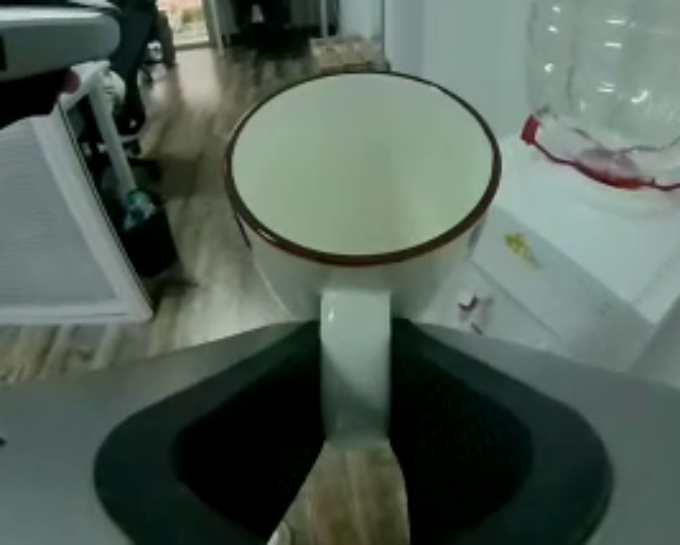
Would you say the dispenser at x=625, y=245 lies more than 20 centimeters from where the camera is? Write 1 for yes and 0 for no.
1
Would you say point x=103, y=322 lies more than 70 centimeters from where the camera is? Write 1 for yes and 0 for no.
1
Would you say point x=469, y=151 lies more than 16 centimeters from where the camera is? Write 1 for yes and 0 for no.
0
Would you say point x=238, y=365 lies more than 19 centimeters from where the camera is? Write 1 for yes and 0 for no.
0
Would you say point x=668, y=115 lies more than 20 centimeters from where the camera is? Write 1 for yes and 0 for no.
1
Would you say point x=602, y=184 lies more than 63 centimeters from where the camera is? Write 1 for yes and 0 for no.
0
